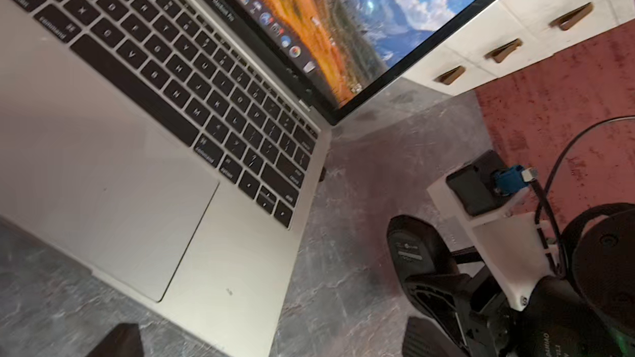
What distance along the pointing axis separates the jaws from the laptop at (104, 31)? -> 0.171 m
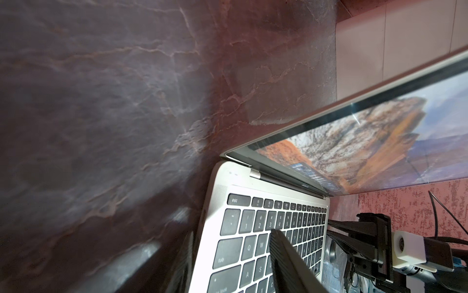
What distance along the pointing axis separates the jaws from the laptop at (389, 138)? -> 0.020 m
